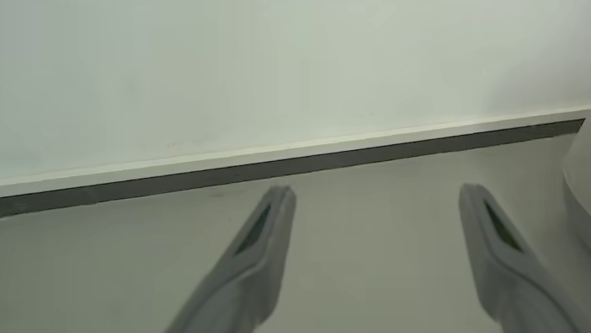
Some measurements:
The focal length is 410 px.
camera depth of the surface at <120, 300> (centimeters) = 56.1
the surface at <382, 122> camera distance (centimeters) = 68.0
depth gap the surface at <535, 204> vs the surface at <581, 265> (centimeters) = 8.2
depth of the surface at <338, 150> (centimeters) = 68.6
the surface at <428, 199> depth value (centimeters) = 64.7
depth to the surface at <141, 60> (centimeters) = 53.4
